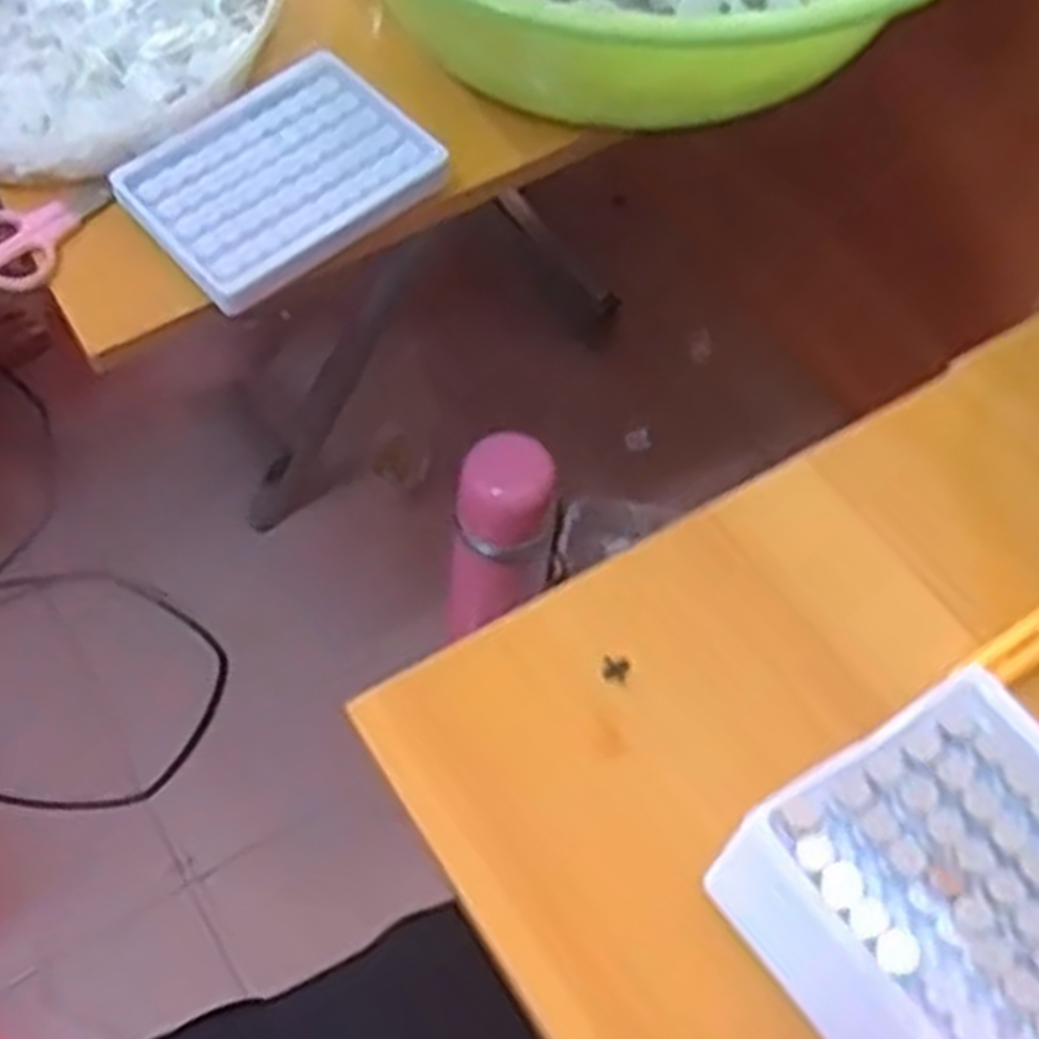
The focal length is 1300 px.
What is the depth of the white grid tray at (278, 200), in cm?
59.8
